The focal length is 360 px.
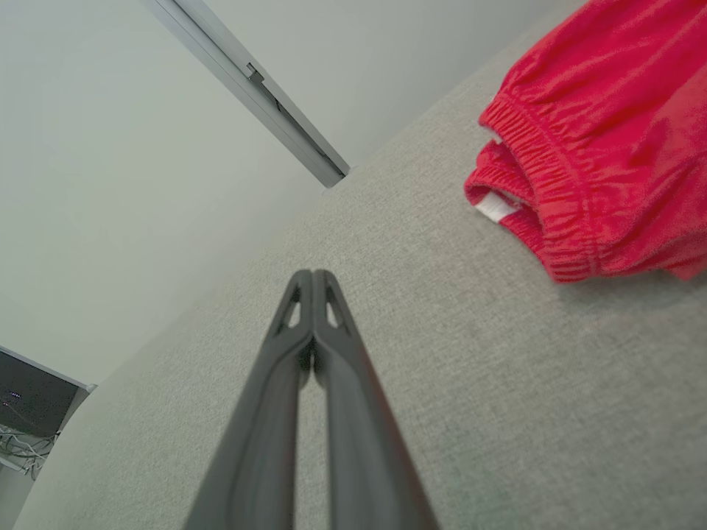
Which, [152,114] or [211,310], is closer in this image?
[211,310]

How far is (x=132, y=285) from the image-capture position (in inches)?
31.42

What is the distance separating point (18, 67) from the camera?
0.51m

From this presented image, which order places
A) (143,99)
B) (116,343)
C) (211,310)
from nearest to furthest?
(211,310), (143,99), (116,343)

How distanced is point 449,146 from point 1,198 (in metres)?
0.84

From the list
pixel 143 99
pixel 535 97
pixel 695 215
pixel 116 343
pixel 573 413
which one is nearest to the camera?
pixel 695 215

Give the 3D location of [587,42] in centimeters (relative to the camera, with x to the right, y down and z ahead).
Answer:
(11.1, -10.6, 17.7)

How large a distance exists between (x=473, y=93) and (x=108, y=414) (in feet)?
1.79

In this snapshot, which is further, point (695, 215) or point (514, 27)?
point (514, 27)

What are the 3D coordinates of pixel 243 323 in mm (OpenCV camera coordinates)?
(-101, 54, 325)

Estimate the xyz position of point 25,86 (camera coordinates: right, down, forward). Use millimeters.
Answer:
(-541, -297, 525)

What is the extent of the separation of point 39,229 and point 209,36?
21.03 inches

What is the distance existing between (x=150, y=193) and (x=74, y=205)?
6.30 inches

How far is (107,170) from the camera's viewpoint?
0.63m

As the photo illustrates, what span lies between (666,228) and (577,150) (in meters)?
0.05

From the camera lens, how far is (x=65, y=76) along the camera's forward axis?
0.53m

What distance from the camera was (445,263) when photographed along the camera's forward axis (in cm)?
21.5

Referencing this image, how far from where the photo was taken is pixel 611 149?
0.15 m

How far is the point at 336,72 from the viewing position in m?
0.59

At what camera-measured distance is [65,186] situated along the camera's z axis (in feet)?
2.09

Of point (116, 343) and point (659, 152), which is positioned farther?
point (116, 343)

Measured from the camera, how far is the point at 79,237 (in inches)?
27.72

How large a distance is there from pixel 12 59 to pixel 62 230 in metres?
0.33
